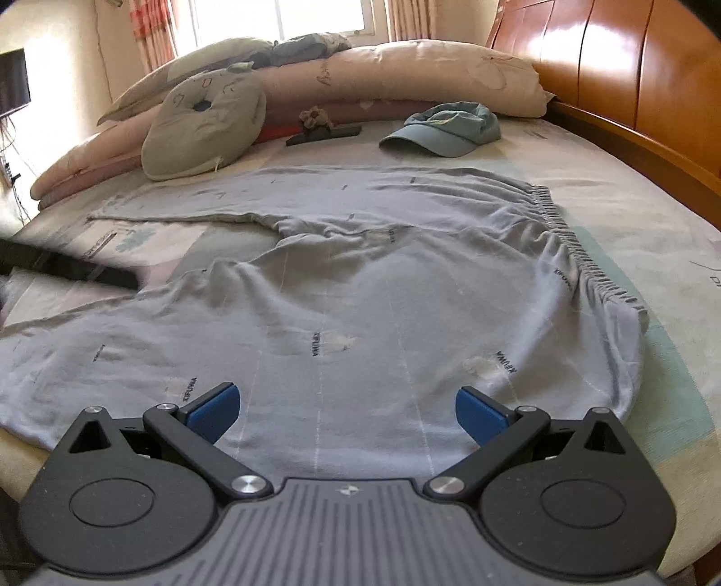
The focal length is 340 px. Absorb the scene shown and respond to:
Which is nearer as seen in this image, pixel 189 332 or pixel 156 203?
pixel 189 332

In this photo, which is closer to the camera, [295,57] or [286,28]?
[295,57]

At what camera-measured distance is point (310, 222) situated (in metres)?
0.307

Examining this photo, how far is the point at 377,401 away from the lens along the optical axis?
0.545 feet

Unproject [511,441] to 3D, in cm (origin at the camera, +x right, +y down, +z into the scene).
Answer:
(3.9, 3.2, 7.1)

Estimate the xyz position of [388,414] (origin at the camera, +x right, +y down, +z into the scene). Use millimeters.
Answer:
(18, 51, 160)

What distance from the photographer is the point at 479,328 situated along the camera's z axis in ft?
0.632

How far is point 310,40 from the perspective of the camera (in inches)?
25.77

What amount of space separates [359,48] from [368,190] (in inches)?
26.20

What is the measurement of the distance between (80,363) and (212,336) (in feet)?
0.435

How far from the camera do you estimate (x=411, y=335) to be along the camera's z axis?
198 millimetres

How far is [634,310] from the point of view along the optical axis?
14.8cm

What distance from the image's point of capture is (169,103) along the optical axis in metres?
0.637

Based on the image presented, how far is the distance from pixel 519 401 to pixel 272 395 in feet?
0.427

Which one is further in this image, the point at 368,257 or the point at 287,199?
the point at 287,199

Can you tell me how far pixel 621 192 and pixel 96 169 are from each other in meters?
1.400

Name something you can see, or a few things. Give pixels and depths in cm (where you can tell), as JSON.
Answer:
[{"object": "bed sheet", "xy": [621, 216], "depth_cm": 28.4}, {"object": "greenish round cushion", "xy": [203, 131], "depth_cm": 58.3}, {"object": "pale blue cap", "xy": [445, 128], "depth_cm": 49.3}, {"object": "wooden headboard", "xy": [631, 67]}, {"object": "bright window", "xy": [280, 17]}]

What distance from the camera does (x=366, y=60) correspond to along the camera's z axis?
2.180 feet
